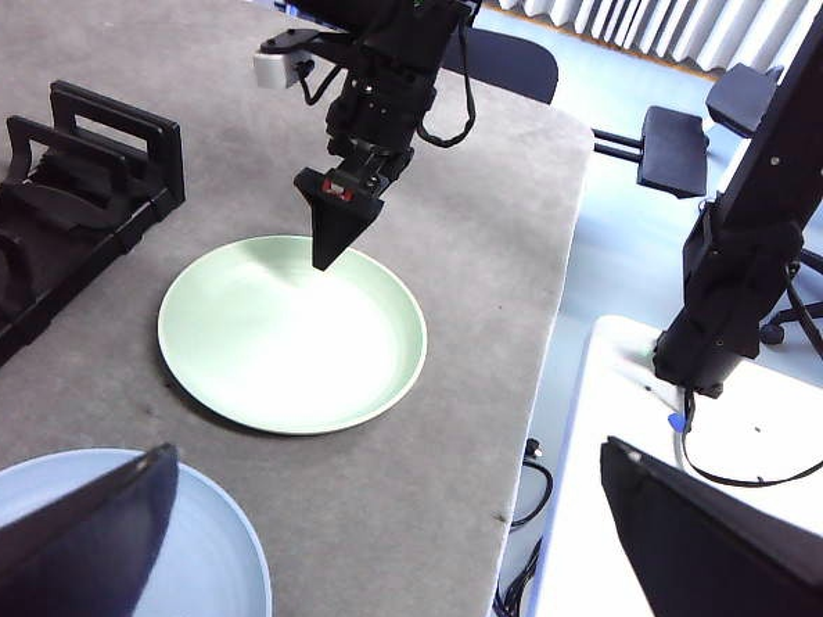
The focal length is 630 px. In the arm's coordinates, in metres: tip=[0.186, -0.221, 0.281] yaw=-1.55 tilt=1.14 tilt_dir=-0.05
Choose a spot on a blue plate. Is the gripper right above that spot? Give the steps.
Blue plate: at (200, 583)
Where the gripper would land: below the picture
Offset right in the picture ~ -0.074 m
Offset up in the picture ~ 0.086 m
Picture right, in the arm's axes = (cos(yaw), sin(yaw)) = (cos(-1.55), sin(-1.55)) = (0.021, -1.000)
Picture up, in the arm's axes = (-sin(yaw), cos(yaw)) = (1.000, 0.021)
Move = offset right * picture right + offset up * picture up = -0.074 * (0.021, -1.000) + 0.086 * (1.000, 0.021) = (0.084, 0.076) m
Target = tip + move = (0.186, -0.221) + (0.084, 0.076) = (0.270, -0.145) m
Length of the move = sqrt(0.084**2 + 0.076**2) = 0.113 m
Lined up (within 0.02 m)? 0.113 >= 0.02, so no
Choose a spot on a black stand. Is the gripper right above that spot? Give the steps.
Black stand: at (740, 277)
Where the gripper would land: below the picture
Offset right in the picture ~ 0.277 m
Offset up in the picture ~ 0.283 m
Picture right, in the arm's axes = (cos(yaw), sin(yaw)) = (cos(-1.55), sin(-1.55)) = (0.021, -1.000)
Picture up, in the arm's axes = (-sin(yaw), cos(yaw)) = (1.000, 0.021)
Move = offset right * picture right + offset up * picture up = 0.277 * (0.021, -1.000) + 0.283 * (1.000, 0.021) = (0.289, -0.271) m
Target = tip + move = (0.186, -0.221) + (0.289, -0.271) = (0.475, -0.492) m
Length of the move = sqrt(0.289**2 + (-0.271)**2) = 0.396 m
Lined up (within 0.02 m)? 0.396 >= 0.02, so no
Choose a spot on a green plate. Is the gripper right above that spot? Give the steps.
Green plate: at (288, 333)
Where the gripper would land: below the picture
Offset right in the picture ~ -0.046 m
Offset up in the picture ~ 0.284 m
Picture right, in the arm's axes = (cos(yaw), sin(yaw)) = (cos(-1.55), sin(-1.55)) = (0.021, -1.000)
Picture up, in the arm's axes = (-sin(yaw), cos(yaw)) = (1.000, 0.021)
Move = offset right * picture right + offset up * picture up = -0.046 * (0.021, -1.000) + 0.284 * (1.000, 0.021) = (0.283, 0.052) m
Target = tip + move = (0.186, -0.221) + (0.283, 0.052) = (0.469, -0.169) m
Length of the move = sqrt(0.283**2 + 0.052**2) = 0.288 m
Lined up (within 0.02 m)? 0.288 >= 0.02, so no
